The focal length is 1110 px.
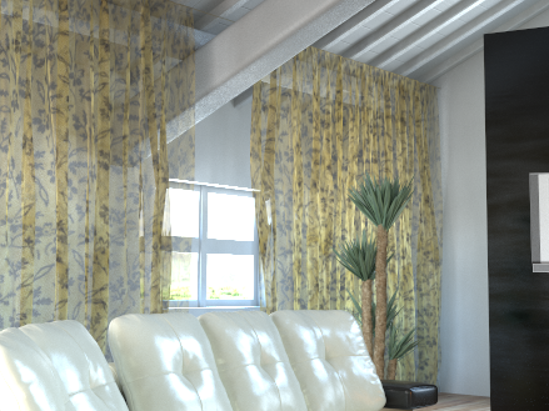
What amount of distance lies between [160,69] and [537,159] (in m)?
5.35

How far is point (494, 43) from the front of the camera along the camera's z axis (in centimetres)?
766

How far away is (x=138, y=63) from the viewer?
11.7m

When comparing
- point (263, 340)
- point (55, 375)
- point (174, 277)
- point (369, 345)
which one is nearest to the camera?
point (55, 375)

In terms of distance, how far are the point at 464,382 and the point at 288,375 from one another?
561 cm

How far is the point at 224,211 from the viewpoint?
881 cm

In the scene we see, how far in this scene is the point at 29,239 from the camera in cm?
1377

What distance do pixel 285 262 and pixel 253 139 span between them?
292 centimetres

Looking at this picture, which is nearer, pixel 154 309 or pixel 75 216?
pixel 75 216

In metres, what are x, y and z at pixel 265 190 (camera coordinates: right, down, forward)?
(-0.15, -0.24, 17.81)

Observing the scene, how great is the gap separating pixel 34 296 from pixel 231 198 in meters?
2.53

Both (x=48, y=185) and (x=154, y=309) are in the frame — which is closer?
(x=48, y=185)

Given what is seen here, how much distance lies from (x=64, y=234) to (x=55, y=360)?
34.7 feet

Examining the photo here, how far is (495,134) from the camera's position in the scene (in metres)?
7.62

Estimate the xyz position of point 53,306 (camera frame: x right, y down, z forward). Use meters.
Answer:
(-2.06, 0.94, 10.29)

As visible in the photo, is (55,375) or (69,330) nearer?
(55,375)

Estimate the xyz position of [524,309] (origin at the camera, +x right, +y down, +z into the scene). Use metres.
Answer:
(1.61, 0.66, 7.46)

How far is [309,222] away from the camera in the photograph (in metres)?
18.3

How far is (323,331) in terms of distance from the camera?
448cm

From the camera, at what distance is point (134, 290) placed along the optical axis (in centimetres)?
1128

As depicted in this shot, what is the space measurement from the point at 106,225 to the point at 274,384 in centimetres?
921

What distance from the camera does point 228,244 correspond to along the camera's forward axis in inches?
347

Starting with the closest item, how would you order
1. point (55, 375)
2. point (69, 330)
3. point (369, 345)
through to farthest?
point (55, 375) < point (69, 330) < point (369, 345)
